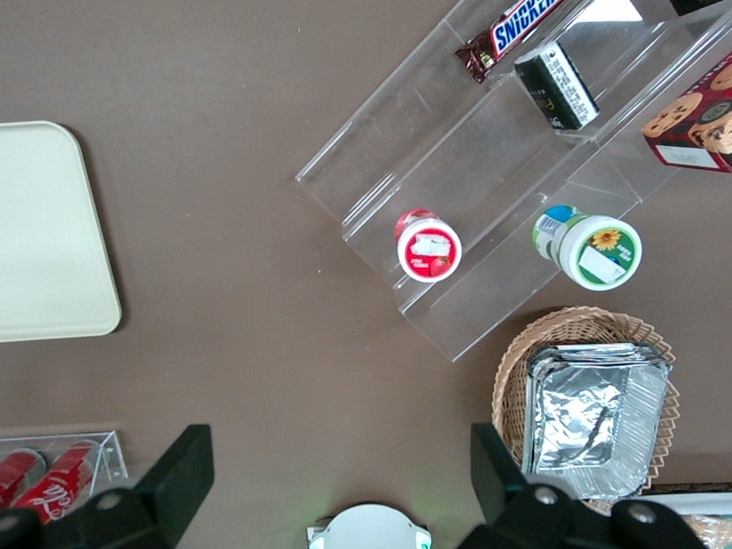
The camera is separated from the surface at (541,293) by 0.577 m.
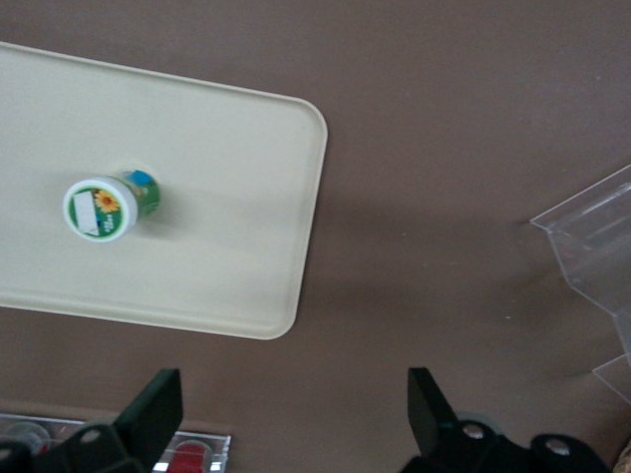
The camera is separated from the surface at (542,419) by 0.518 m.
